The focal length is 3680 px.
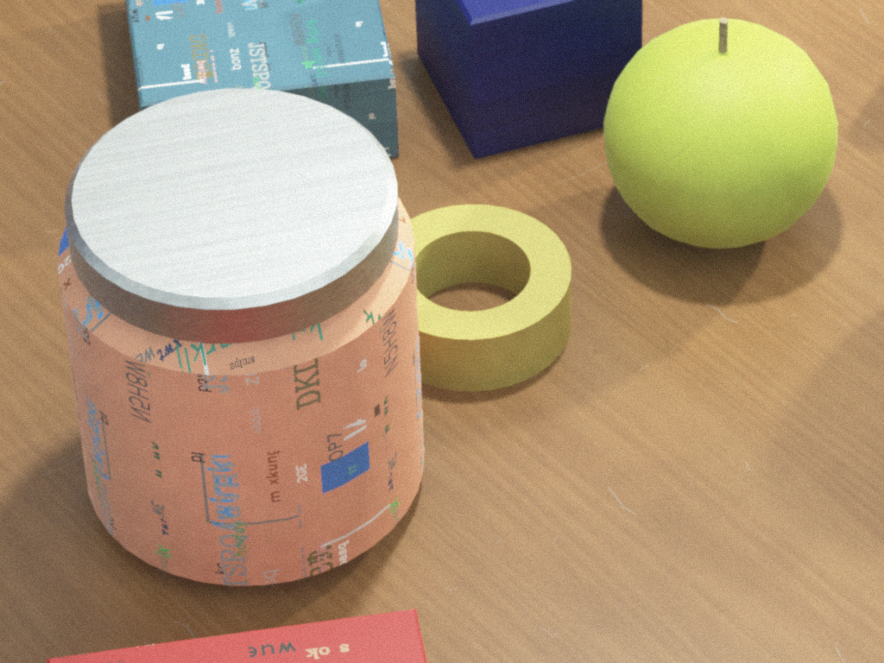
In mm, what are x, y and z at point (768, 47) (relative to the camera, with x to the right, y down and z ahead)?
(88, -76, 988)

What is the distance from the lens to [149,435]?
0.892 meters

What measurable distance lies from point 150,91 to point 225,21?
36mm

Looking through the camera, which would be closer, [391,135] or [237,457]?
[237,457]

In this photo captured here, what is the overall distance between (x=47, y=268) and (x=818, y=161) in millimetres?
214

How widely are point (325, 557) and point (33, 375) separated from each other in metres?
0.114

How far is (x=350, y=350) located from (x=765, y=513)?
129mm

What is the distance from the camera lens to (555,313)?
97.4 centimetres

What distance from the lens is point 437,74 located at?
3.483ft

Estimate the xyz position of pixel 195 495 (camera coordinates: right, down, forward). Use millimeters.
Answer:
(-60, 40, 900)

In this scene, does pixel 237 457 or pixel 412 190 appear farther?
pixel 412 190

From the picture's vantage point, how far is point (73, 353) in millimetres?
902

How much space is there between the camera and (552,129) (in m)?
1.046

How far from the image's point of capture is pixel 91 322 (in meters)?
0.883

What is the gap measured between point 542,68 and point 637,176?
58 millimetres

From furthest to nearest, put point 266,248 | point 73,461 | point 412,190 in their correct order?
point 412,190
point 73,461
point 266,248

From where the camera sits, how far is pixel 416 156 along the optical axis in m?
1.047

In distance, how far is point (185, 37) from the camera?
1041 mm

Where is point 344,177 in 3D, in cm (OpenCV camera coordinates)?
(-2.4, -3.7, 89.0)

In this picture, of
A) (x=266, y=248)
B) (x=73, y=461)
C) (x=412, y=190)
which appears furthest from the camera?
(x=412, y=190)

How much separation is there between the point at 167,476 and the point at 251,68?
0.171 metres

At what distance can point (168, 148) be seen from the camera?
900mm
